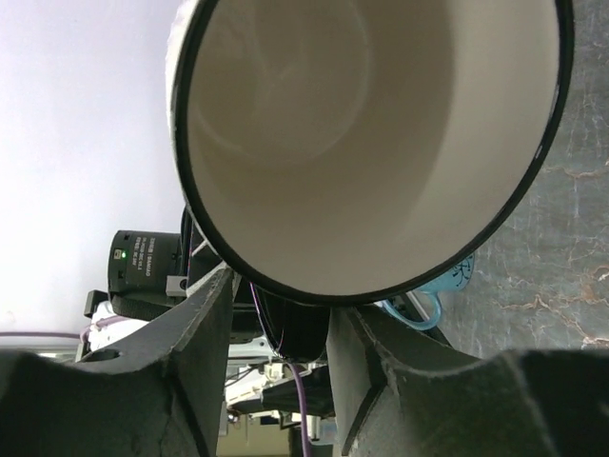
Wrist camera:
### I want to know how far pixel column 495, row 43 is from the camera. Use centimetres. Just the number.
10.1

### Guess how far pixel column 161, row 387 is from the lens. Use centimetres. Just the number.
6.0

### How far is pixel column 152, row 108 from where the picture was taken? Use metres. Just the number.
0.702

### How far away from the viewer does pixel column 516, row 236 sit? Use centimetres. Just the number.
32.2

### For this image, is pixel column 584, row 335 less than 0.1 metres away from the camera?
No

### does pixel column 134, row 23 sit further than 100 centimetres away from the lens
No

